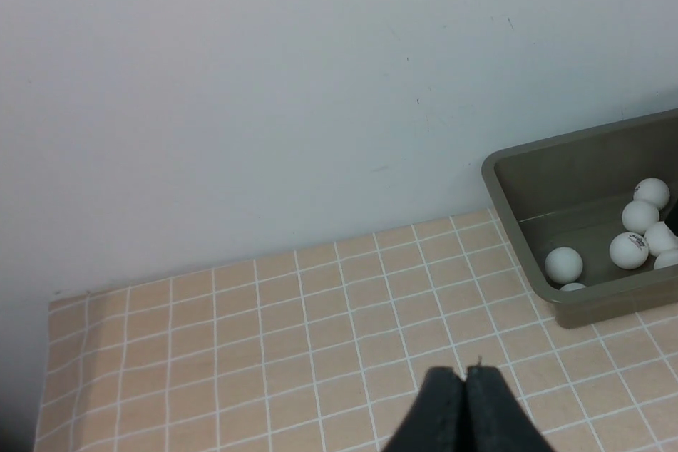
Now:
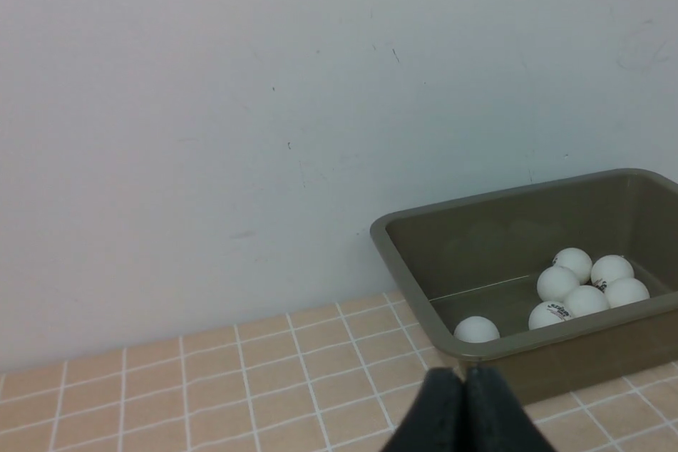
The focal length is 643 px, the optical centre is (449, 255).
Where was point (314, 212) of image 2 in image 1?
[435, 151]
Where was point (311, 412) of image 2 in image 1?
[438, 315]
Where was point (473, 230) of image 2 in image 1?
[566, 165]
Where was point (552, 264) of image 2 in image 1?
[635, 193]
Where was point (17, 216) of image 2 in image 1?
[218, 164]
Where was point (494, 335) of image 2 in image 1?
[578, 267]
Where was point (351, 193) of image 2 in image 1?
[466, 136]
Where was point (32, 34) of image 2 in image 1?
[226, 38]
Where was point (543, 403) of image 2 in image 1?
[613, 320]
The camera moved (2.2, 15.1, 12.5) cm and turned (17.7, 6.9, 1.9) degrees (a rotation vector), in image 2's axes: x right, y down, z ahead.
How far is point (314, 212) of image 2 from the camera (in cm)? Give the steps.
Match in image 1: (435, 151)
Lens distortion: small
With the camera's turn undone = (435, 151) rotated by (-17.7, -6.9, -1.9) degrees = (356, 353)
Shift in y = 353 − 212 = 141 px
Pixels from centre = 353 − 255 = 98 px
Depth = (focal length × move down − pixels from centre × move ahead) ÷ shift = (643 × 15.1 − 98 × 12.5) ÷ 141 = (9709.3 − 1225) ÷ 141 = 8484.3 ÷ 141 = 60.2 cm
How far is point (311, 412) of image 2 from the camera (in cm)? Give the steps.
Match in image 1: (438, 315)
Lens distortion: small
With the camera's turn undone = (438, 315) rotated by (-17.7, -6.9, -1.9) degrees = (361, 532)
Shift in y = 532 − 412 = 120 px
Pixels from centre = 532 − 255 = 277 px
Depth = (focal length × move down − pixels from centre × move ahead) ÷ shift = (643 × 15.1 − 277 × 12.5) ÷ 120 = (9709.3 − 3462.5) ÷ 120 = 6246.8 ÷ 120 = 52.1 cm
